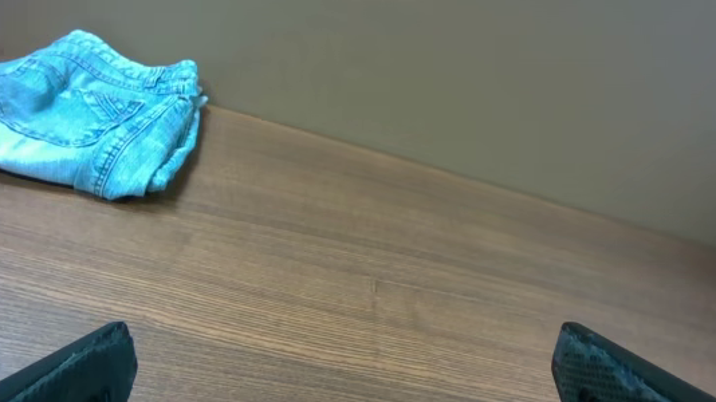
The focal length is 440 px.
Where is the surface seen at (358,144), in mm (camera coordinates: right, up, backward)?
(1, 81, -616)

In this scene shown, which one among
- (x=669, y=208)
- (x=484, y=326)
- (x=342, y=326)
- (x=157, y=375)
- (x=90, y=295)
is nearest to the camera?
(x=157, y=375)

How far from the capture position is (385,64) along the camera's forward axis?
553 millimetres

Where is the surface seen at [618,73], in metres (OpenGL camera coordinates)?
(0.335, 0.165, -0.558)

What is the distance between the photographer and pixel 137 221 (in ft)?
1.161

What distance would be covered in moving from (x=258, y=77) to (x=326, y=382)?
407mm

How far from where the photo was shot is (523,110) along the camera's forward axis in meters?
0.588

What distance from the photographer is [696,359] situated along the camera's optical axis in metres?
0.444

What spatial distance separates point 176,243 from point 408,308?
199mm

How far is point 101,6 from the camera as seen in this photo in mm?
511

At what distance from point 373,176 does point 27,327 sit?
38.8 cm

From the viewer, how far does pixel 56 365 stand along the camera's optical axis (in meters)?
0.072

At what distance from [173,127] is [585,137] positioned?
53.3 centimetres

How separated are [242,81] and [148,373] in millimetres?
405

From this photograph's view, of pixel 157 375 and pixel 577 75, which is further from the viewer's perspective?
pixel 577 75

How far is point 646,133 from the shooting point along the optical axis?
1.987ft

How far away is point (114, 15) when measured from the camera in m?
0.517

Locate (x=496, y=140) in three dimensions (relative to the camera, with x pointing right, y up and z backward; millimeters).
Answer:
(194, 86, -612)

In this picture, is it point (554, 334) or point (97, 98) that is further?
point (97, 98)

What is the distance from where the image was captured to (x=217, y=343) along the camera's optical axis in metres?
0.285

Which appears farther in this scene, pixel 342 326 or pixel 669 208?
pixel 669 208

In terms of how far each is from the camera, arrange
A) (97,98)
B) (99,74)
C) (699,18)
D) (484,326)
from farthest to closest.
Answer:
(699,18), (99,74), (97,98), (484,326)

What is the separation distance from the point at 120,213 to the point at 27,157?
0.273ft
